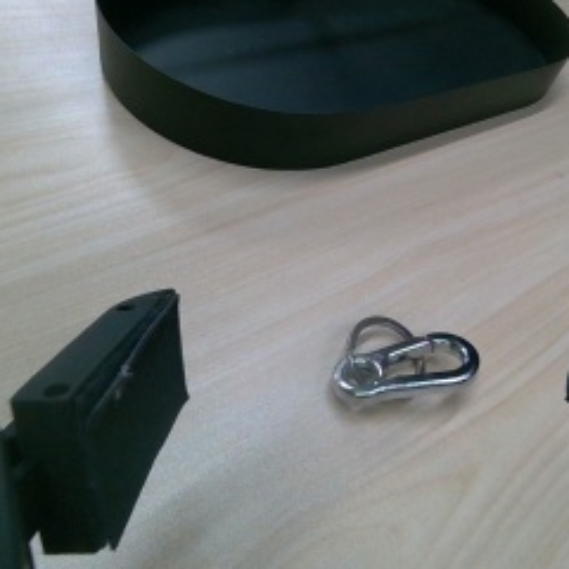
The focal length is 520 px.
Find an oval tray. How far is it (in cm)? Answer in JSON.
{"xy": [280, 84], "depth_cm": 26.0}
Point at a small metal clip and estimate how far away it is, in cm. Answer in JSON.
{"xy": [366, 382], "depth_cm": 16.4}
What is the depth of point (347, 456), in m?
0.153
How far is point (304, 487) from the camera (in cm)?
14.5
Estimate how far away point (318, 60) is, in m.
0.280
